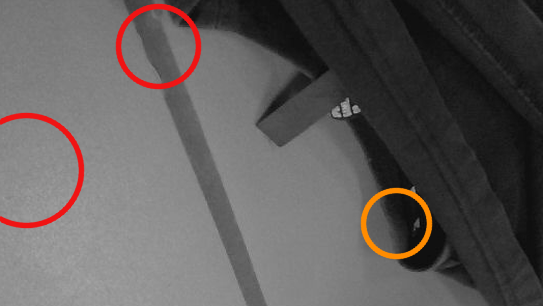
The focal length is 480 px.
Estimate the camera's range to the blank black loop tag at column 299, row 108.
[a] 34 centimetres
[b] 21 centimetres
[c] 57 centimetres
b

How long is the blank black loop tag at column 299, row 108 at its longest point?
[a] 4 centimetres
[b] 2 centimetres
a

